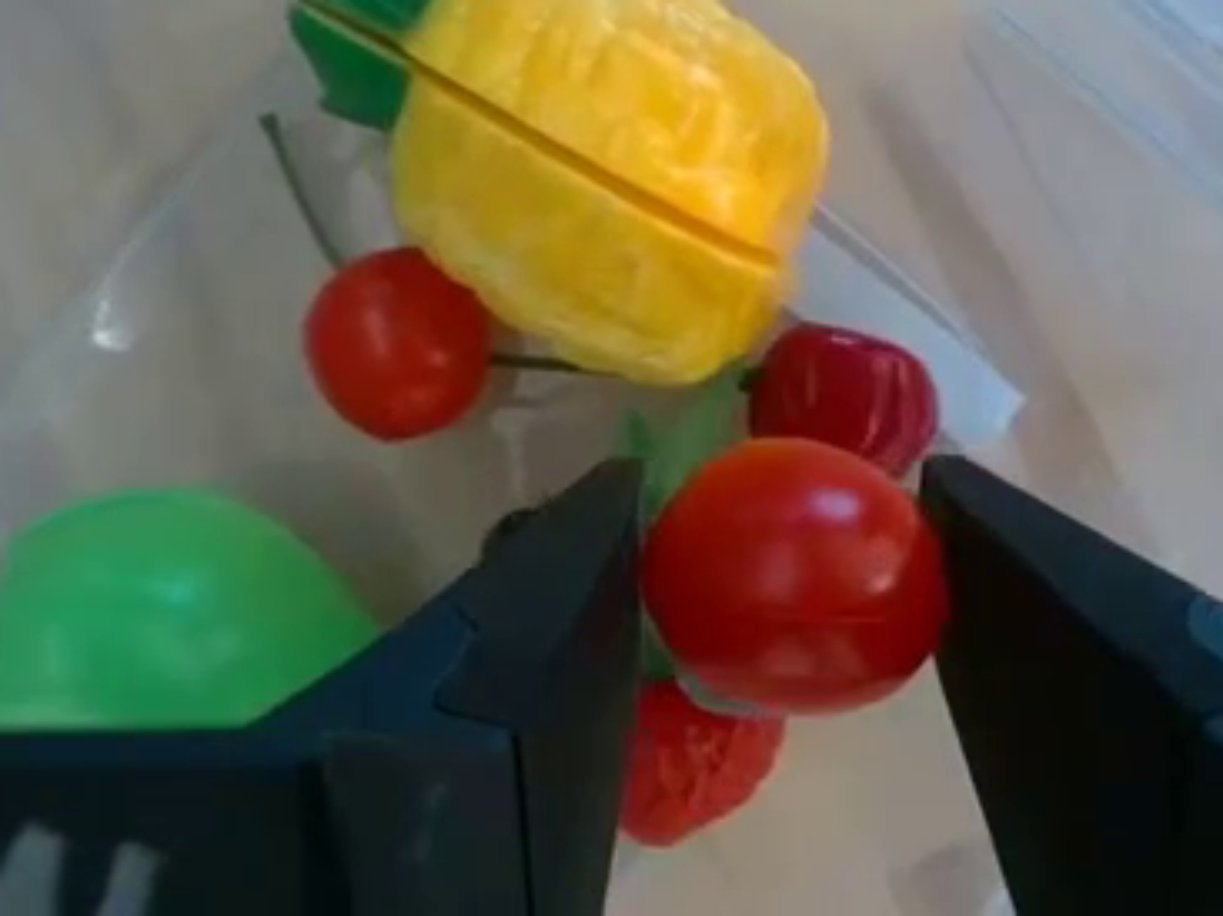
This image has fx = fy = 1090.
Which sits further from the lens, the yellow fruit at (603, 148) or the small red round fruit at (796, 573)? the yellow fruit
